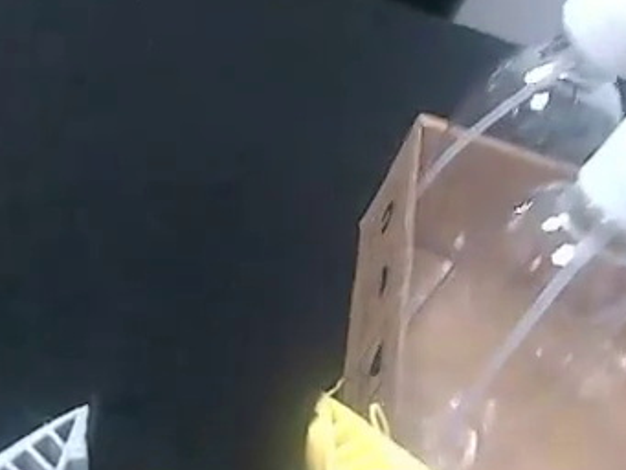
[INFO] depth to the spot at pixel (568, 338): 21.3 centimeters.
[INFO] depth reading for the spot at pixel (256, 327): 26.5 centimeters.
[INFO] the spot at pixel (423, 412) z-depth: 26.0 centimeters.
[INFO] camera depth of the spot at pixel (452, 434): 25.9 centimeters.
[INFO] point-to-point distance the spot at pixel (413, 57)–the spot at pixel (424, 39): 2.1 centimeters.
